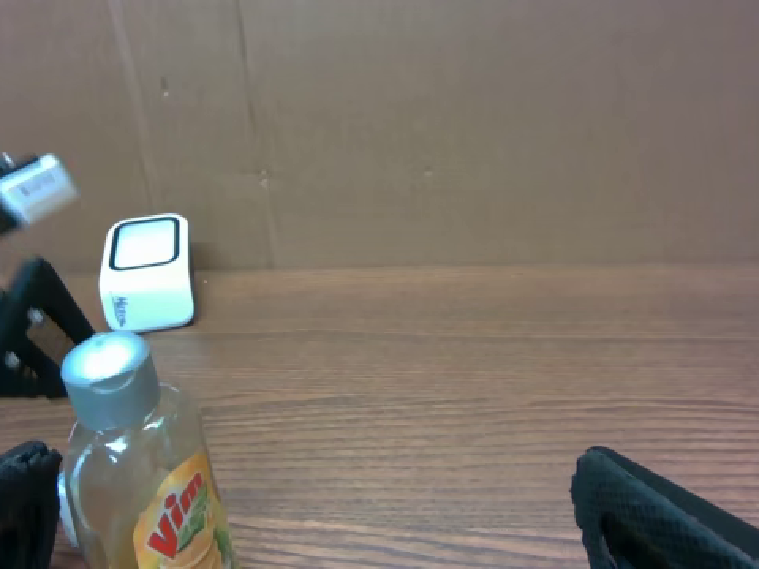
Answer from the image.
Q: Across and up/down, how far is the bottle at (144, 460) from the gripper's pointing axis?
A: left by 6.9 cm; down by 6.8 cm
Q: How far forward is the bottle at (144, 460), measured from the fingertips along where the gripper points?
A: approximately 7.2 cm
